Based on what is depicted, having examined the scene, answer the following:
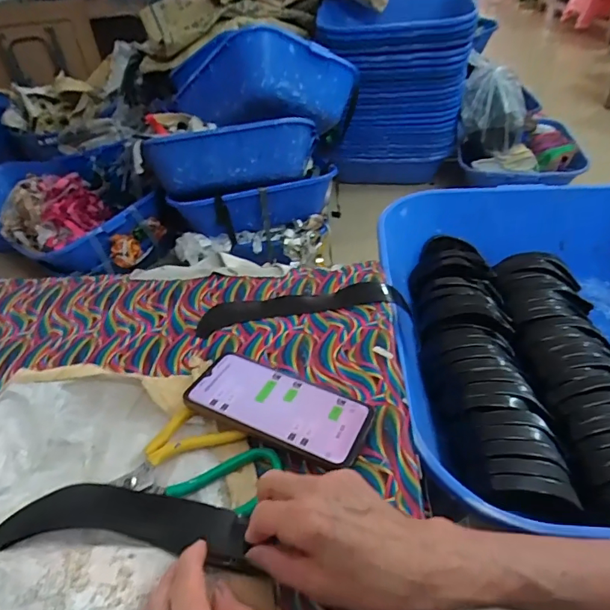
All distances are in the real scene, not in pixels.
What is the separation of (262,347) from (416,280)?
0.41m

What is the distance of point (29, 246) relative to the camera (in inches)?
67.39

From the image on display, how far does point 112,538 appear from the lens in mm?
338

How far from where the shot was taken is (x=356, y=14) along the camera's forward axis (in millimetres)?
2107

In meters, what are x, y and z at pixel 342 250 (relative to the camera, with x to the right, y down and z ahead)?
(0.156, -0.225, 1.922)

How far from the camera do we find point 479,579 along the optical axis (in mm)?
269

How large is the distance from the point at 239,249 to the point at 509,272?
1.04m

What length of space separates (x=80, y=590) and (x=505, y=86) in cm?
263.0

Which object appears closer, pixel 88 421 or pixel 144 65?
pixel 88 421

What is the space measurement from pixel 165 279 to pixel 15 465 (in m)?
0.28

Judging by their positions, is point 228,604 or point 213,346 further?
point 213,346

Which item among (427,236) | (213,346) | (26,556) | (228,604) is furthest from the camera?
(427,236)

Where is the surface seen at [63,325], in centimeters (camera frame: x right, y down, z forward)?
(-29.0, 2.4, 55.7)

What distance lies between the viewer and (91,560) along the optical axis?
31.5 centimetres

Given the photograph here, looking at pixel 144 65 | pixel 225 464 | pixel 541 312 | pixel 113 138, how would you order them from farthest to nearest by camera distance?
pixel 113 138 > pixel 144 65 > pixel 541 312 > pixel 225 464

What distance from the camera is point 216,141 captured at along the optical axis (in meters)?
1.52

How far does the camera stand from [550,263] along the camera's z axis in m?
0.80

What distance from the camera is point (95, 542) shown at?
13.47 inches

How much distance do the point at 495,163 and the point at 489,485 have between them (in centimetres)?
191.8

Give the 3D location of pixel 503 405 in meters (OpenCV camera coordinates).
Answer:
(0.246, 0.125, 0.574)

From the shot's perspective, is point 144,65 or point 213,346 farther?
point 144,65

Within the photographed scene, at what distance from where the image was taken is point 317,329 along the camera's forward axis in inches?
20.25

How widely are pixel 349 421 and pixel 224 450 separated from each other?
0.11m
